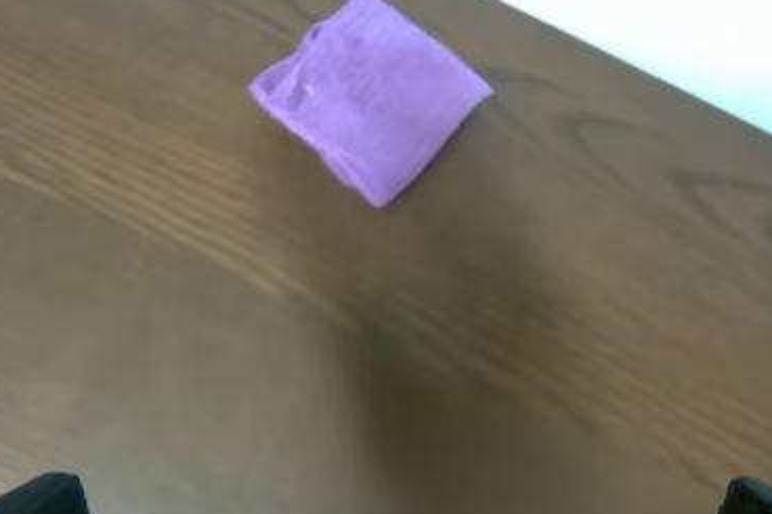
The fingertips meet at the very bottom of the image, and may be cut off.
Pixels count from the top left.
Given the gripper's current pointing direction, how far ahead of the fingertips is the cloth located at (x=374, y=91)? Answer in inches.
Something like 16.9 in.
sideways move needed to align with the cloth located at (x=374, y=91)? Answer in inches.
For the cloth located at (x=374, y=91): 0.6 in left.
